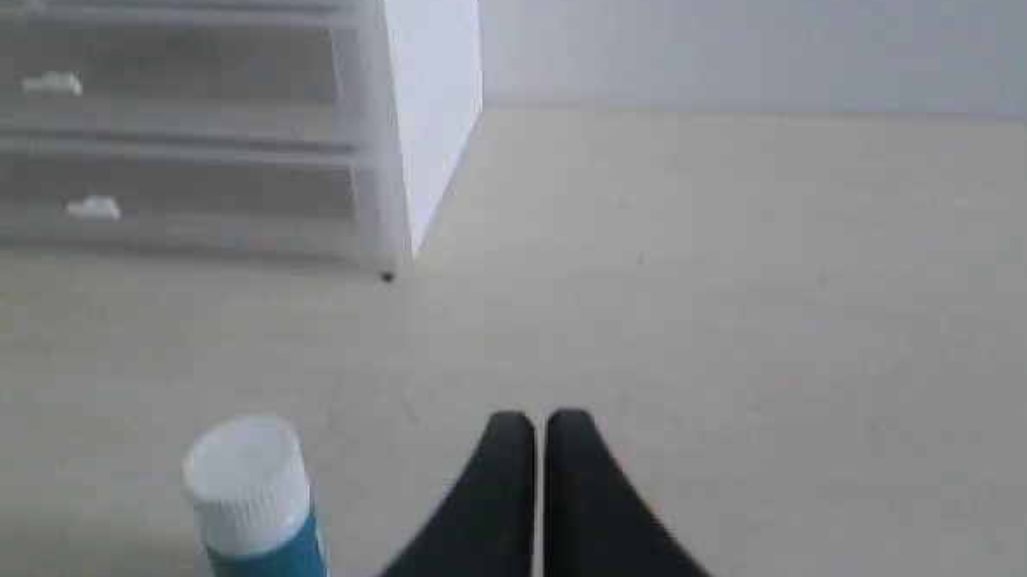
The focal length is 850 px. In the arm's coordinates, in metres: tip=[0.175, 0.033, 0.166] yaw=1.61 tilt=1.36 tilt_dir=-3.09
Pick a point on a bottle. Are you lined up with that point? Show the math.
Bottle: at (260, 524)
Where the gripper would land if lowered vertically: below the picture
Gap right in the picture ≈ -0.095 m
Gap up in the picture ≈ 0.099 m
Picture right, in the arm's axes = (cos(yaw), sin(yaw)) = (cos(1.61), sin(1.61)) = (-0.039, 0.999)
Picture up, in the arm's axes = (-sin(yaw), cos(yaw)) = (-0.999, -0.039)
Move = gap right × picture right + gap up × picture up = -0.095 × (-0.039, 0.999) + 0.099 × (-0.999, -0.039) = (-0.095, -0.099) m
Goal = tip + move = (0.175, 0.033) + (-0.095, -0.099) = (0.080, -0.066) m
Distance to move = √((-0.095)² + (-0.099)²) = 0.137 m
Lined up (within 0.02 m)? 0.137 ≥ 0.02, so no
